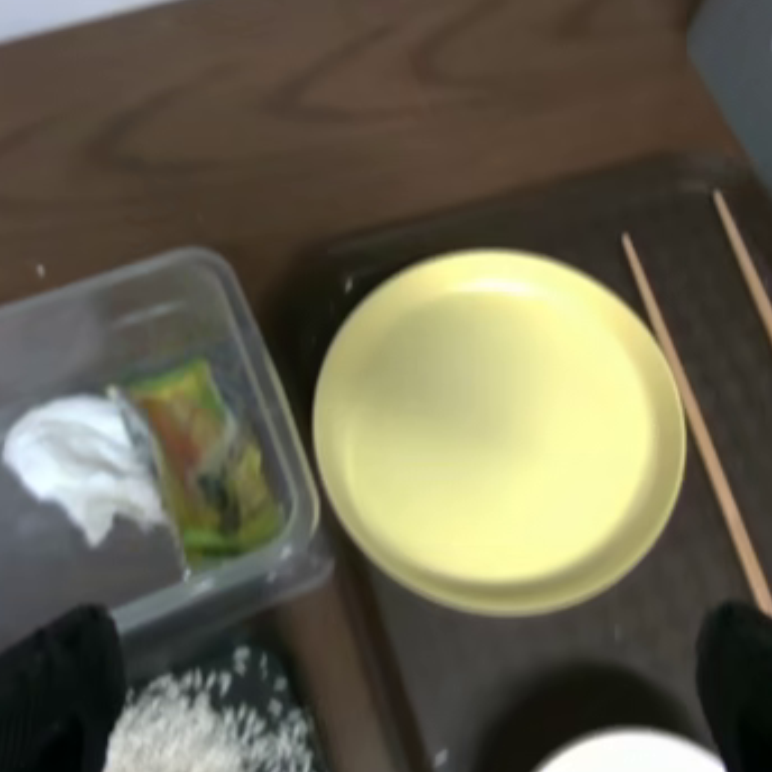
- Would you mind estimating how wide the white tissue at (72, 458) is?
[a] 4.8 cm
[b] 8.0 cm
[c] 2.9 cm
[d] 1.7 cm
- [a] 4.8 cm
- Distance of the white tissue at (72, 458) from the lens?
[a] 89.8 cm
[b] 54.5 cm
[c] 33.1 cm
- [c] 33.1 cm
